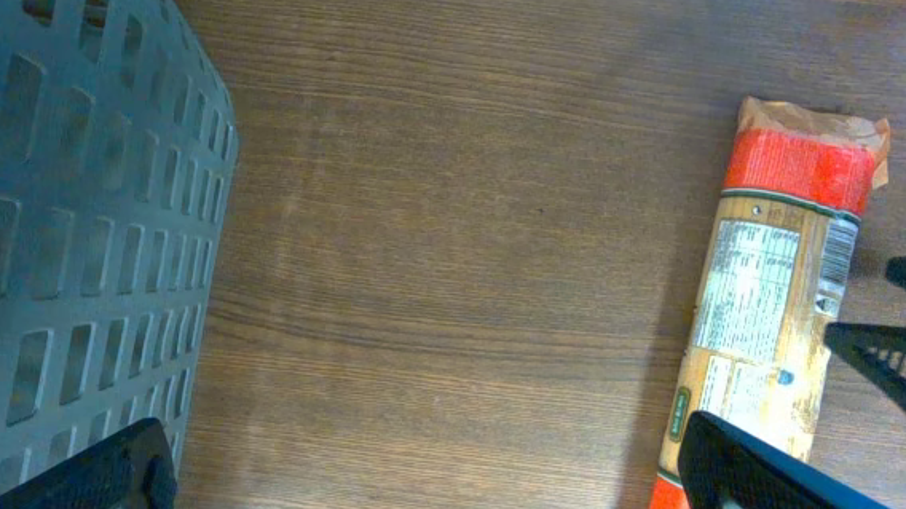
Prompt: Can you tell how far the grey slotted basket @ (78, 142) is from the camera?
Response: The grey slotted basket sits about 178 millimetres away.

Prompt: Do we move right or left to line up with the grey slotted basket?
Response: Going by the photo, left.

